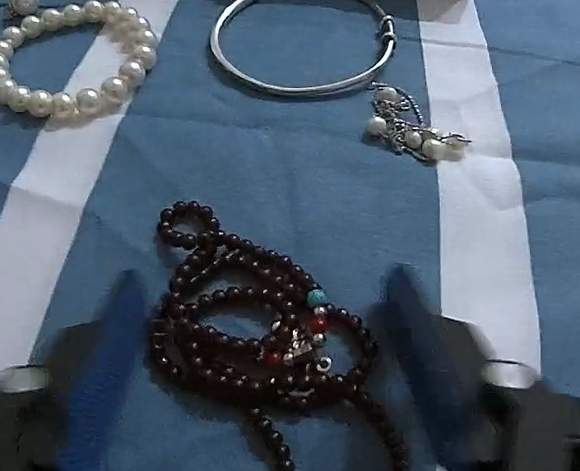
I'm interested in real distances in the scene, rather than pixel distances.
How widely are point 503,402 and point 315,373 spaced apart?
4.9 cm

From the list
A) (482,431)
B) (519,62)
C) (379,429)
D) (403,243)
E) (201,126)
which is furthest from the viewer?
(519,62)

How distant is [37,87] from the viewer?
167 millimetres

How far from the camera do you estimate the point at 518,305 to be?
127 mm

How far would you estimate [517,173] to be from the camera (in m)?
0.150

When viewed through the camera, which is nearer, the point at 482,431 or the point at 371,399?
the point at 482,431

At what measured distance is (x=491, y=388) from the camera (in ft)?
0.258

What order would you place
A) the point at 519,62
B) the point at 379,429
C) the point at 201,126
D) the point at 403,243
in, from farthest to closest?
the point at 519,62, the point at 201,126, the point at 403,243, the point at 379,429

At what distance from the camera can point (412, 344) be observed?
0.100 metres

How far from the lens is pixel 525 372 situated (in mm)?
81

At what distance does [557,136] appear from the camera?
0.521 feet

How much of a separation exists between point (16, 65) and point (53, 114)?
41 millimetres

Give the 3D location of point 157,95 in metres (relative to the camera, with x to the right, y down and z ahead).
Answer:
(-0.045, -0.047, 0.165)

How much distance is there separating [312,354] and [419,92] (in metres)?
0.101

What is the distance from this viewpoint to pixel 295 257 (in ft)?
0.443

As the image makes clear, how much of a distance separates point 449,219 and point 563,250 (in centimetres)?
3.7

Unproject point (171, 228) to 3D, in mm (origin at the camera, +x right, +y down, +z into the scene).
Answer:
(-32, -1, 137)

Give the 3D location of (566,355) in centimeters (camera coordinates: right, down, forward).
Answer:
(7.3, 3.5, 11.9)

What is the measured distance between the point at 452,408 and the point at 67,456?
2.38 inches

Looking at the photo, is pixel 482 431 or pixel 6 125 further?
pixel 6 125

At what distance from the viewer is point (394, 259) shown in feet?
0.443

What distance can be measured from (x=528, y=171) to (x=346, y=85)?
0.067 metres
